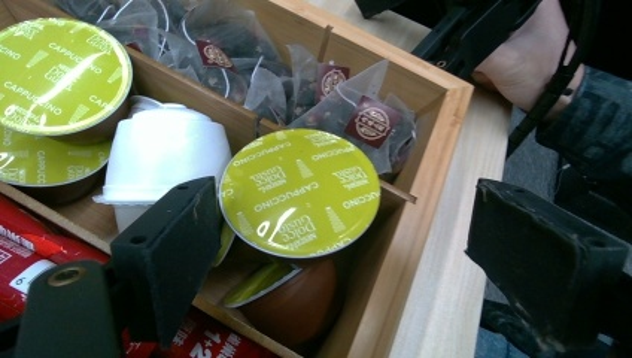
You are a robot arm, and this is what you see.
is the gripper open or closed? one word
open

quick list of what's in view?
coffee capsules, tea bags, red packets, wooden box, gripper jaws, part of a person

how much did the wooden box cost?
Can't tell the price of the box from a photo.

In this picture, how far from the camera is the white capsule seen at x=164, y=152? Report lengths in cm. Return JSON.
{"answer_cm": 10.8}

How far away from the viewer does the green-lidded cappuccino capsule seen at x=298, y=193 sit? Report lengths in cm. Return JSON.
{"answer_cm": 10.7}

